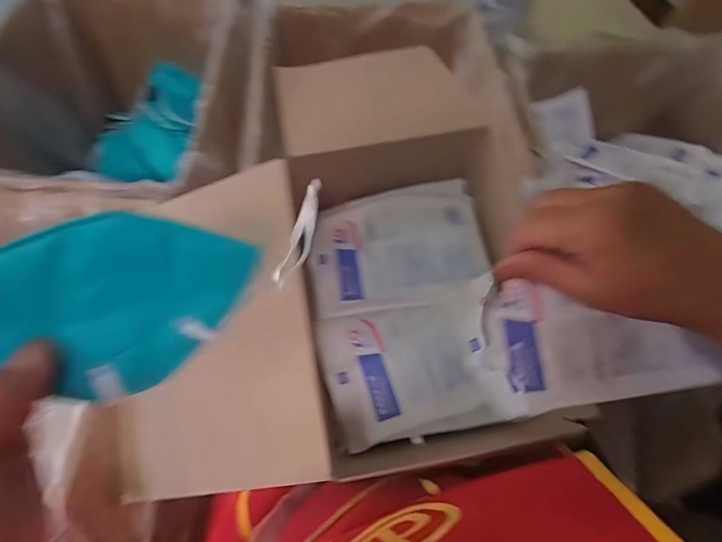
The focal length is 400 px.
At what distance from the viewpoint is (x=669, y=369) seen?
27.9 cm

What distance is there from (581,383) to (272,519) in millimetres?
295

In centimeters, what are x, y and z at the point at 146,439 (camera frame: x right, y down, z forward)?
(-18.3, 14.3, 34.1)

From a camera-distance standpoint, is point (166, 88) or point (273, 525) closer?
point (273, 525)

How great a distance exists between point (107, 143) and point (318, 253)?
75.7 centimetres

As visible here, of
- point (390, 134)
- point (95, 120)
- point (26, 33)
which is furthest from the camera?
point (95, 120)

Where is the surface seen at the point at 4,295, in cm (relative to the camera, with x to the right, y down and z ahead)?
(-14.9, 1.0, 16.7)

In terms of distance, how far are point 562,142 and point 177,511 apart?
0.956 m

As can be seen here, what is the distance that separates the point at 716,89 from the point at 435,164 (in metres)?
0.762

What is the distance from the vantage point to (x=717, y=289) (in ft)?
0.698

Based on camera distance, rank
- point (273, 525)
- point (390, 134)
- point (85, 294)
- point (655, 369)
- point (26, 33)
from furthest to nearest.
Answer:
point (26, 33) > point (390, 134) > point (273, 525) > point (655, 369) > point (85, 294)

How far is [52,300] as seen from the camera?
179 mm

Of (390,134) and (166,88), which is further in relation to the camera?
(166,88)

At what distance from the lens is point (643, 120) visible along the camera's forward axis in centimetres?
97.3

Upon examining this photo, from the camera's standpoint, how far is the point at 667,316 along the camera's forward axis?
22.8 cm

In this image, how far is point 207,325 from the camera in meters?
0.221

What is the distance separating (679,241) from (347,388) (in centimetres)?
26.9

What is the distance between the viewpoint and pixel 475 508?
23.9cm

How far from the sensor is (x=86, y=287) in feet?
0.597

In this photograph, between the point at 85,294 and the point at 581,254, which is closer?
the point at 85,294

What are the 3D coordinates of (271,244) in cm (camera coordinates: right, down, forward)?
(-7.2, -2.1, 32.3)

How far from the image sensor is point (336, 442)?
0.375 meters

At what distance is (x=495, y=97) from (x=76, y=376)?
2.319ft
